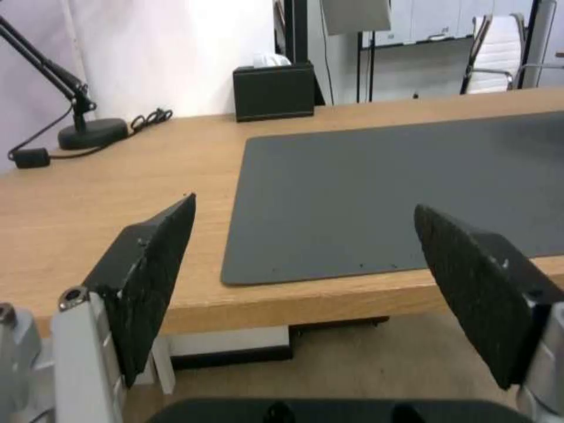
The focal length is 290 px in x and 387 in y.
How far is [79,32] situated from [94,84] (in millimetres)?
103

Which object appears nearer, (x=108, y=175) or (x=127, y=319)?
(x=127, y=319)

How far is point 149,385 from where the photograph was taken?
1.168 metres

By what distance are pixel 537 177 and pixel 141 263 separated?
1.561 feet

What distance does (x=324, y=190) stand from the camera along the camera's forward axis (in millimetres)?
382

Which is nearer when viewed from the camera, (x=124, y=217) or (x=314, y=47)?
(x=124, y=217)

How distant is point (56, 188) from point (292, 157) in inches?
15.24

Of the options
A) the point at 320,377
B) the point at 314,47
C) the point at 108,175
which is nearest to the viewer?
the point at 108,175

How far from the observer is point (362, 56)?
111.10 inches

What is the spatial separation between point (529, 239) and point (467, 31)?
10.247ft

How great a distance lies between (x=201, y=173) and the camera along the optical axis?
46.9 centimetres

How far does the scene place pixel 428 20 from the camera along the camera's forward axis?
8.605 feet

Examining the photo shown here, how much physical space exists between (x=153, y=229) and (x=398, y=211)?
0.289m

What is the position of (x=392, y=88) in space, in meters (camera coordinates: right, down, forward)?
(1.164, -0.975, 2.972)

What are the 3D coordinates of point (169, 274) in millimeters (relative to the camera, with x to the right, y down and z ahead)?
(-42, 17, 106)

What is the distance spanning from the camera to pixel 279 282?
25.3 cm

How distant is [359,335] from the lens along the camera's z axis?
124.6 cm

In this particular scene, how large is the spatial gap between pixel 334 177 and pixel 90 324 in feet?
1.205

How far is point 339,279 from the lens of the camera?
25.2 centimetres

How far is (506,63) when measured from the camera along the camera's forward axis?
2.299 m

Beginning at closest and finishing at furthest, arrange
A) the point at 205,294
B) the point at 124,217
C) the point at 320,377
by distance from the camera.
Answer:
the point at 205,294, the point at 124,217, the point at 320,377

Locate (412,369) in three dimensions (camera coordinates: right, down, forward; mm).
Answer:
(513, 463, 1111)

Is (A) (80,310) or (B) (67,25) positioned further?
(B) (67,25)
